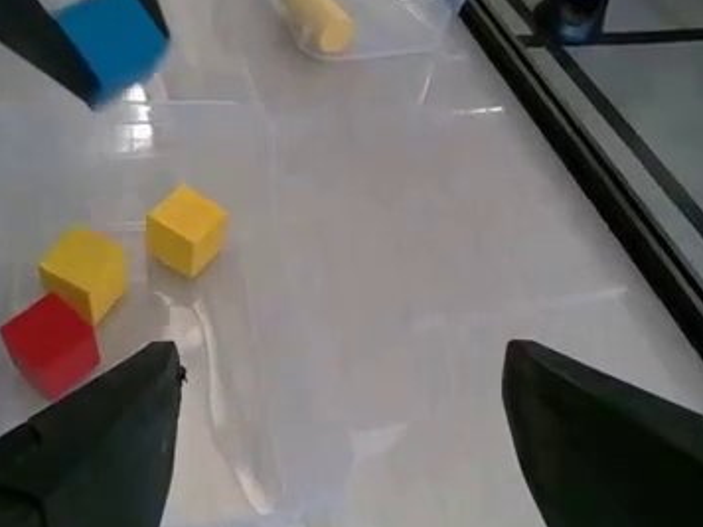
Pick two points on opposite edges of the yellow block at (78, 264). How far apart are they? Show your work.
True size: about 4.1 cm
Endpoints: (53, 245), (121, 295)
Size in pixels = sqrt((121 - 53)^2 + (295 - 245)^2) = 84 px
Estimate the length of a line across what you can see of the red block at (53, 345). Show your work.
True size: about 3.2 cm
Endpoints: (21, 370), (84, 322)
Size in pixels = sqrt((84 - 21)^2 + (370 - 322)^2) = 79 px
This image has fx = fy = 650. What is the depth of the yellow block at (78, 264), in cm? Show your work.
Depth = focal length * true size / size in pixels = 650 * 4.1 / 84 = 31.7 cm
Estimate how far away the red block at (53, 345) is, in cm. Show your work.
Depth = focal length * true size / size in pixels = 650 * 3.2 / 79 = 26.3 cm
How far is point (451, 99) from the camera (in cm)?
47.2
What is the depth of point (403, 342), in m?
0.340
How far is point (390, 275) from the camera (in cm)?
36.7
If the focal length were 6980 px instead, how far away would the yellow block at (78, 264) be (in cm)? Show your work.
Depth = focal length * true size / size in pixels = 6980 * 4.1 / 84 = 340.7 cm
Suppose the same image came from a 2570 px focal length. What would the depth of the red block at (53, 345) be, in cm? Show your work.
Depth = focal length * true size / size in pixels = 2570 * 3.2 / 79 = 104.1 cm
